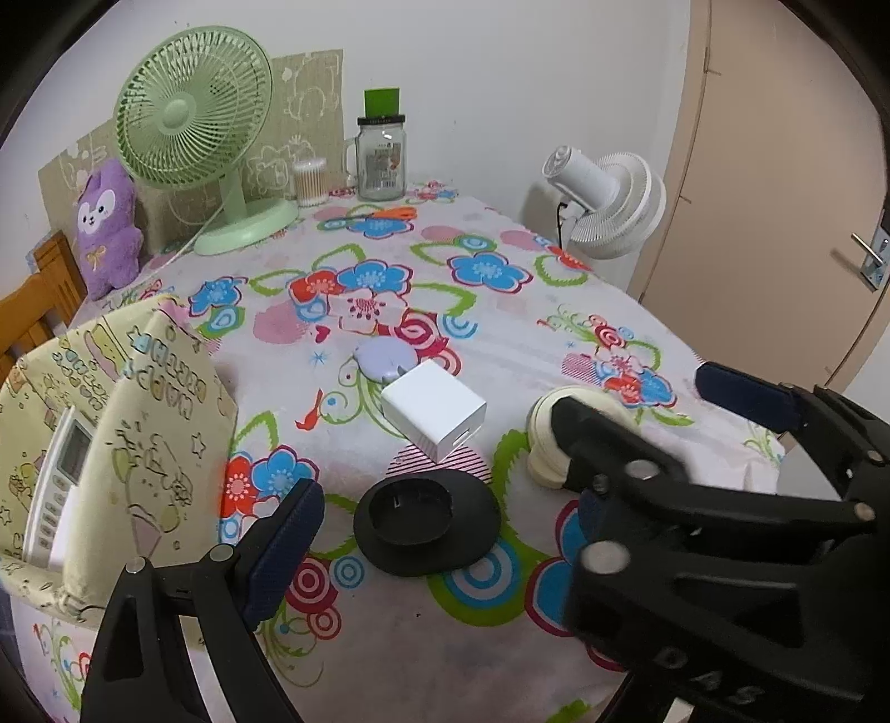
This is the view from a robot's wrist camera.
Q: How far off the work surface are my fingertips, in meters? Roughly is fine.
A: The drop is 0.04 m.
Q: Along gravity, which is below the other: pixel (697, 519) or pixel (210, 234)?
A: It's pixel (210, 234).
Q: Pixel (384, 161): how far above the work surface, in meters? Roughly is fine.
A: It's 0.07 m up.
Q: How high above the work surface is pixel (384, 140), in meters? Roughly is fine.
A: Its height is 0.10 m.
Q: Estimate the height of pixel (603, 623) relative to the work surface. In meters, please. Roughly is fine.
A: Its height is 0.11 m.
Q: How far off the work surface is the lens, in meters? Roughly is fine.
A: It's 0.17 m up.
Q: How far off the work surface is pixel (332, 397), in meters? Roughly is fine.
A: Its height is 0.00 m.
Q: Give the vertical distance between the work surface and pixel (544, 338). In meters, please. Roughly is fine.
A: It's 0.00 m up.
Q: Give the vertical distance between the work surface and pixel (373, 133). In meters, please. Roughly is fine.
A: It's 0.11 m up.
